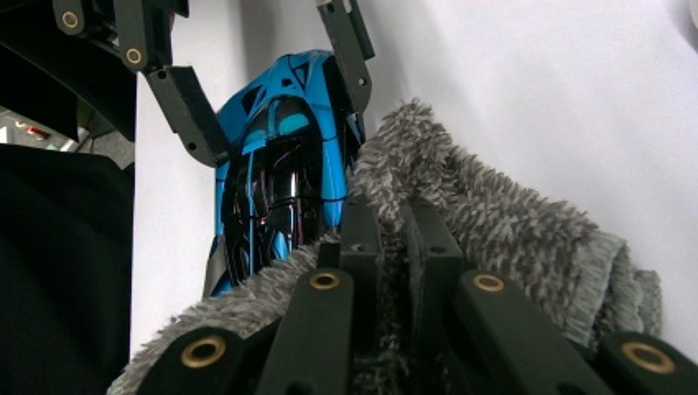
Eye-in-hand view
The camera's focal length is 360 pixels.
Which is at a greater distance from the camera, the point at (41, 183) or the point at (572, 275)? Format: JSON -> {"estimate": "point at (41, 183)"}
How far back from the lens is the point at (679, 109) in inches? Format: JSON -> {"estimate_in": 5.4}
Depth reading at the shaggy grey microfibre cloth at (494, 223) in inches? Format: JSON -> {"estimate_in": 3.7}
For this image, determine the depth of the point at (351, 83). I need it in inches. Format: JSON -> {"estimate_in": 5.2}
